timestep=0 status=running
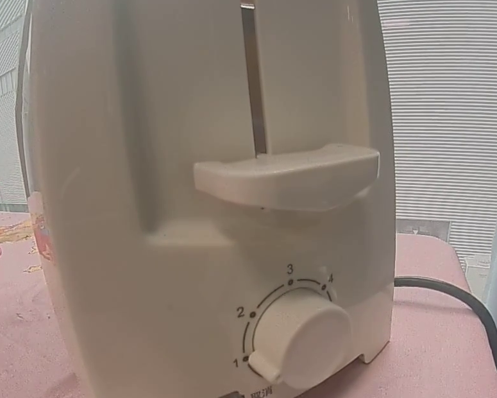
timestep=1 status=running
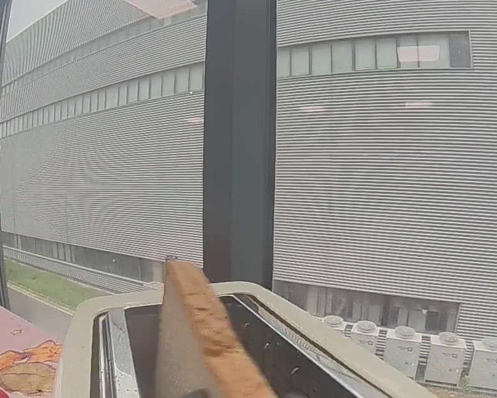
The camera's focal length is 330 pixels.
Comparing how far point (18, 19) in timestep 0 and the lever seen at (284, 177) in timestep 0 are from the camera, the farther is point (18, 19) in timestep 0.
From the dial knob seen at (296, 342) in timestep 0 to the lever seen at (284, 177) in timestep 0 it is 5 cm.
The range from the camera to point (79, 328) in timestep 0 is 8 cm.
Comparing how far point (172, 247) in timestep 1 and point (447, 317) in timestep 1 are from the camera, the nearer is point (447, 317) in timestep 1.
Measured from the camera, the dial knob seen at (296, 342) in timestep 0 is 9 cm away.
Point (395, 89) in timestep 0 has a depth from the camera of 57 cm.
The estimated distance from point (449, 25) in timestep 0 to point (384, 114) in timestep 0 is 56 cm.
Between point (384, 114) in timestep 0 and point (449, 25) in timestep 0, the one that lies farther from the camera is point (449, 25) in timestep 0.
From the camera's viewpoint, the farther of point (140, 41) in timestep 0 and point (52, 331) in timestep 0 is point (52, 331) in timestep 0.
